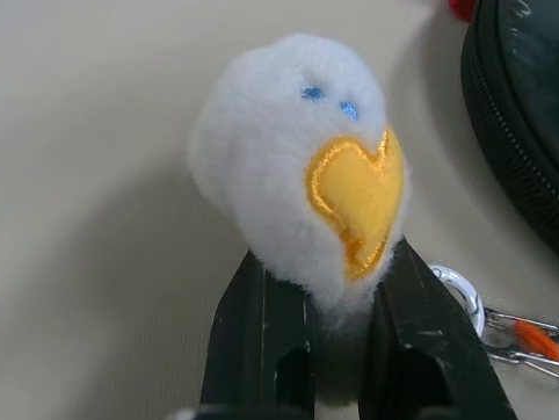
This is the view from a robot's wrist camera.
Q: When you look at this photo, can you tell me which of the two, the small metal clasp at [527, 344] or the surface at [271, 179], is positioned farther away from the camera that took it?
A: The small metal clasp at [527, 344] lies farther out.
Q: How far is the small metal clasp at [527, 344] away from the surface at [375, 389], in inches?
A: approx 2.4in
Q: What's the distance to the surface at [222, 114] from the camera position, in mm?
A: I'd say 74mm.
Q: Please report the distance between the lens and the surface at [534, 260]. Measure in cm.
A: Its depth is about 12.0cm.
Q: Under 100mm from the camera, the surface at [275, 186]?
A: yes
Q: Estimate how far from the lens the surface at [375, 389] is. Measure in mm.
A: Estimated at 66mm.
